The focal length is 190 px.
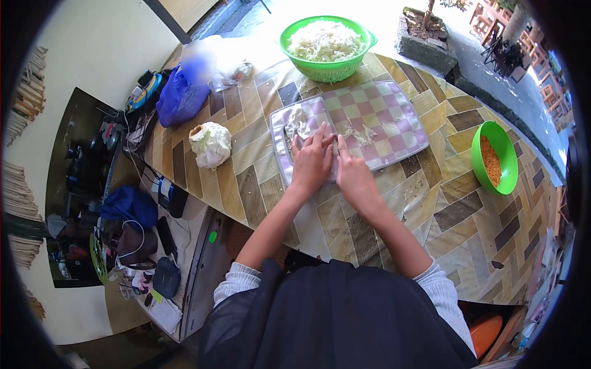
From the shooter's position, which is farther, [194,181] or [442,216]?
[194,181]

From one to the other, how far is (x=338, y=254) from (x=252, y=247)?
0.18 metres

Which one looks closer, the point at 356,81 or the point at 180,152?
the point at 356,81

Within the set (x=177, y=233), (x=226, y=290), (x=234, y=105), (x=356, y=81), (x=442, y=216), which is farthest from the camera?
(x=177, y=233)

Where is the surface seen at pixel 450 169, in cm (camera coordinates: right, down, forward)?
(39.4, -2.6, 35.3)

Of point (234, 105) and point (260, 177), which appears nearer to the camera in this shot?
point (260, 177)

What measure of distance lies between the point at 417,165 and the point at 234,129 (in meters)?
0.47

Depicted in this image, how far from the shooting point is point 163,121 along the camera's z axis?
1.469ft

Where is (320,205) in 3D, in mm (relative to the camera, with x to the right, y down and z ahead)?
(57, 55, 400)

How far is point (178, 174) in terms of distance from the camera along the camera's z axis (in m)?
0.49

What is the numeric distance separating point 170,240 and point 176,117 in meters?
0.53

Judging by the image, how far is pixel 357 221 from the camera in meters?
0.38

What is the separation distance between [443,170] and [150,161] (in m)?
0.91

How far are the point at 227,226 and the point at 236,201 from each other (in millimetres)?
430

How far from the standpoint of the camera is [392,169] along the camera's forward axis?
15.04 inches

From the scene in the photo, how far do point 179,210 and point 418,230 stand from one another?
2.650 ft

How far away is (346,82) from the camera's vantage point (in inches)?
17.60

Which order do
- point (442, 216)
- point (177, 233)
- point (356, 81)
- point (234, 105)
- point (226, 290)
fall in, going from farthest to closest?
point (177, 233)
point (234, 105)
point (356, 81)
point (442, 216)
point (226, 290)

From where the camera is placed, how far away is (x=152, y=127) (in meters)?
0.57

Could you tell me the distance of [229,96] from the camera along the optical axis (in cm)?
51.6

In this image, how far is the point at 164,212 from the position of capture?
69.8 centimetres

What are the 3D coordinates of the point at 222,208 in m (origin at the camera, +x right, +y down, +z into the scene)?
(-0.175, 0.071, 0.441)

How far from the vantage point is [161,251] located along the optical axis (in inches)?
26.13
